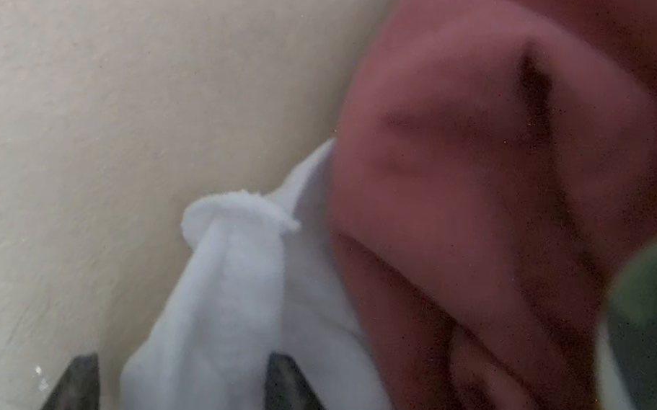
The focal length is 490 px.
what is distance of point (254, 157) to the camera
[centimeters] 11.0
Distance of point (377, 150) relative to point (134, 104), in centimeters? 5.0
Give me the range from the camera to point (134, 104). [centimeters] 9.7
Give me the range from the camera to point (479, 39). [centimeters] 8.5
